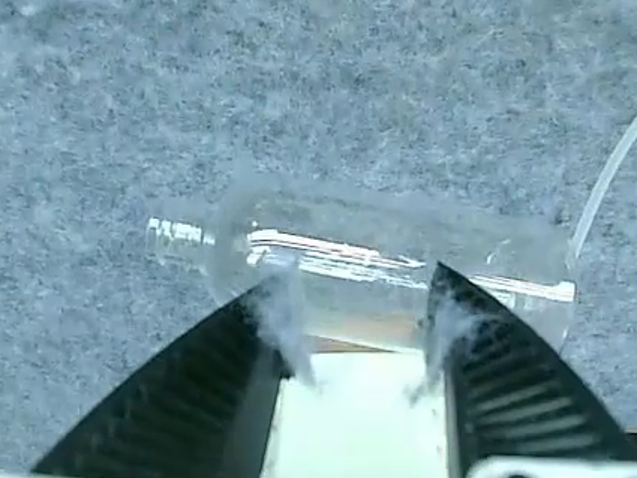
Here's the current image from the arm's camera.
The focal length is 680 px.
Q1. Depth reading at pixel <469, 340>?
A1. 11.4 centimetres

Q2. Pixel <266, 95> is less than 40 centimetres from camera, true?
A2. yes

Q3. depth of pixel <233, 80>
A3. 18.0 centimetres

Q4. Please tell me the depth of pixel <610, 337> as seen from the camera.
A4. 21.9 centimetres

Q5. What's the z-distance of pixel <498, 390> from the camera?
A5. 10.3 centimetres

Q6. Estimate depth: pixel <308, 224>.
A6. 20.2 centimetres

